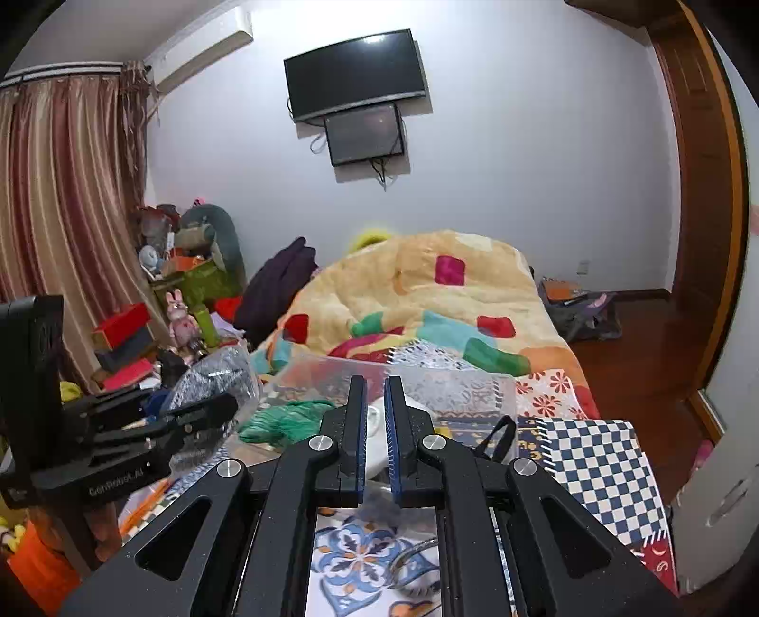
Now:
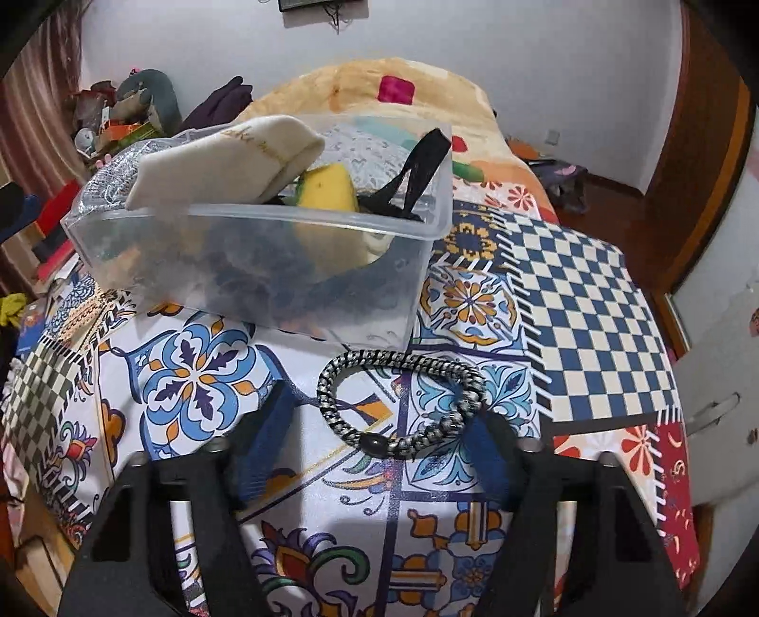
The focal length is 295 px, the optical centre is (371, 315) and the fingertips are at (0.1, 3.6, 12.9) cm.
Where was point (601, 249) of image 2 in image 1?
[616, 431]
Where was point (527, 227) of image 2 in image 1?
[562, 432]
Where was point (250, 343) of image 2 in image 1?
[395, 538]
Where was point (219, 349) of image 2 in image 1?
[375, 542]
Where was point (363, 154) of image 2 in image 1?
[443, 376]
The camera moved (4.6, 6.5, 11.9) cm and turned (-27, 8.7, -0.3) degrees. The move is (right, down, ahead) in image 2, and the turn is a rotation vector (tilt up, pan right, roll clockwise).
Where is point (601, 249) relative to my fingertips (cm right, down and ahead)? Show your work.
Match in image 1: (616, 431)
Lens distortion: too large to triangulate
Depth ≈ 19.3 cm
Right of the camera ≈ 20.1 cm
Down from the camera ≈ -5.7 cm
Offset = (right, down, depth) - fingertips = (20.1, -5.7, 19.3) - (0.1, 3.6, 12.9) = (20.0, -9.3, 6.4) cm
If I closed now, would that point be between the fingertips? no
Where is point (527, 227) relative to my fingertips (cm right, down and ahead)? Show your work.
Match in image 1: (562, 432)
Lens distortion: too large to triangulate
Depth ≈ 20.8 cm
Right of the camera ≈ 12.7 cm
Down from the camera ≈ -7.2 cm
Offset = (right, down, depth) - fingertips = (12.7, -7.2, 20.8) - (0.1, 3.6, 12.9) = (12.6, -10.8, 7.9) cm
If I closed now, would that point be between the fingertips? no
